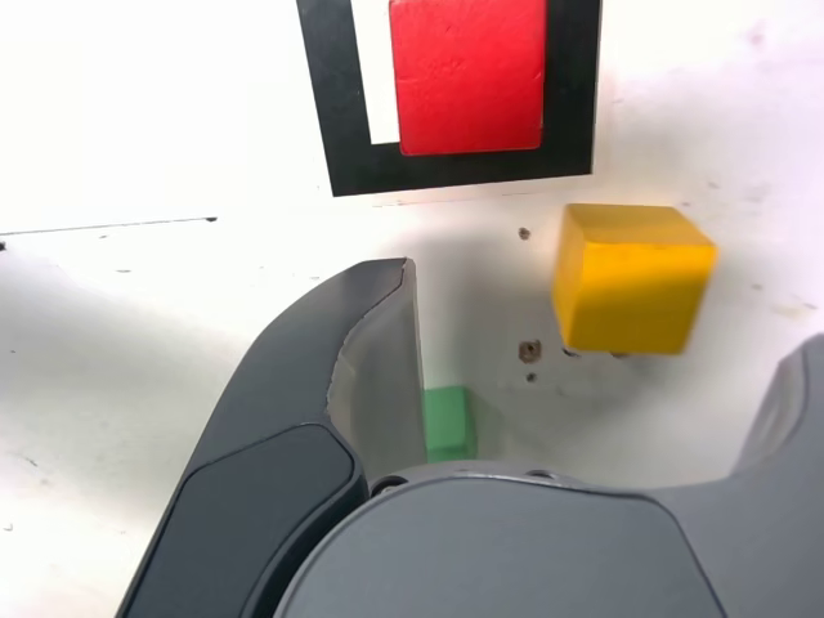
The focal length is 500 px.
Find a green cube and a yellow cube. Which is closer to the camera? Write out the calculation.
Green cube: pixel (448, 422), depth ~ 21.8 cm
Yellow cube: pixel (631, 276), depth ~ 15.8 cm
Compare the depths: 15.8 < 21.8
Answer: yellow cube
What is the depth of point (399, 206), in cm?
19.5
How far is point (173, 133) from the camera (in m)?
0.19
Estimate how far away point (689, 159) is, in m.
0.18
